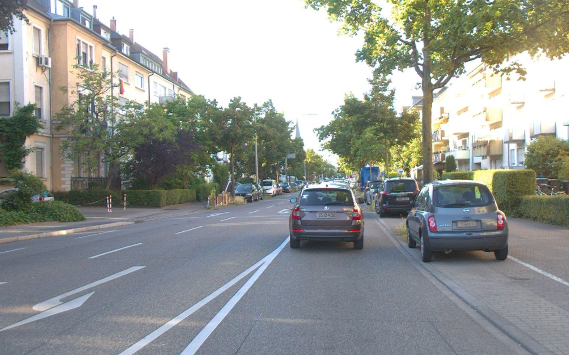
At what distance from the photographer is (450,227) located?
35.8 ft

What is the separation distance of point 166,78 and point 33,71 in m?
30.5

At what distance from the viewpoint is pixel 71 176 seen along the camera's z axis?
130ft

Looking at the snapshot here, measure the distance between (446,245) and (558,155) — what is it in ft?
76.7

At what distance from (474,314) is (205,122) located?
38.1 m

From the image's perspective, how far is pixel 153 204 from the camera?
3824 cm

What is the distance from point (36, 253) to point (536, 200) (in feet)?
51.1

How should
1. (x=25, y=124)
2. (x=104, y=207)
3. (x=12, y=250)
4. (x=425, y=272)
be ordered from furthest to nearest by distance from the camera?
(x=104, y=207), (x=25, y=124), (x=12, y=250), (x=425, y=272)

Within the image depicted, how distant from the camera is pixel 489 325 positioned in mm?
6434

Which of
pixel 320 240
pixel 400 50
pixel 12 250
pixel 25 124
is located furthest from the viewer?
pixel 25 124

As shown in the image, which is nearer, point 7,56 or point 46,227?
point 46,227

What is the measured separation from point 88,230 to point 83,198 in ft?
54.7

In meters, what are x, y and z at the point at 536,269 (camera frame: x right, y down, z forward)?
(4.32, 1.51, 9.84)

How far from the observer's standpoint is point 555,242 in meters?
13.4

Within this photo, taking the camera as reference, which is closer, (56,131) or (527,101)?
(56,131)

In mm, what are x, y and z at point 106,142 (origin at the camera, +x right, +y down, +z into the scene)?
(-12952, -2404, 43053)

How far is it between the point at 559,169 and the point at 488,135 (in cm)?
1972

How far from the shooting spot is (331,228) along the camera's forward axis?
12.5 meters

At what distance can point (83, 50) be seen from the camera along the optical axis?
41.8m

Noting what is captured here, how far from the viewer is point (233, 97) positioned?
45.0 m

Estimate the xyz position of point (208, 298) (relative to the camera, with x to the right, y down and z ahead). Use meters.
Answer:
(-0.99, 1.52, 7.72)

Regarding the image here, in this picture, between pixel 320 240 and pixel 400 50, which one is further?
pixel 400 50

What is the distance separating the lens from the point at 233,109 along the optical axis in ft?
150
